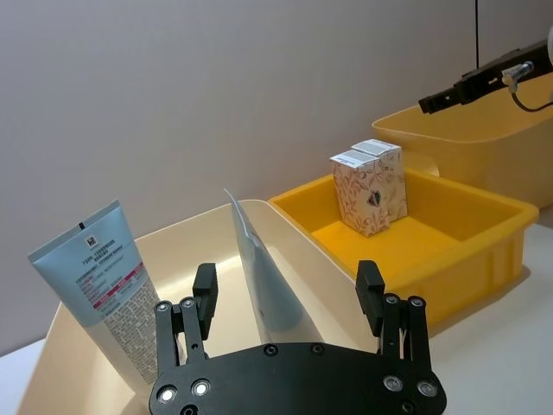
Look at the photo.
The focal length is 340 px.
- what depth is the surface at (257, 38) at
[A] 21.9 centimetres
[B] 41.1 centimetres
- B
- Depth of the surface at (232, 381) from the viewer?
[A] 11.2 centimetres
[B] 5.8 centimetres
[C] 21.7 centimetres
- A
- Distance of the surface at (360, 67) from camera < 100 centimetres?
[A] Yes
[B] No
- A
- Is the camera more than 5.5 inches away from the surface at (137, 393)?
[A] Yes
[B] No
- A
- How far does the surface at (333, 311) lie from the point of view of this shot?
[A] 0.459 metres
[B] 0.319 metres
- B
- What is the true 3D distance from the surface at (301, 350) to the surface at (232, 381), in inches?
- 1.0 inches.
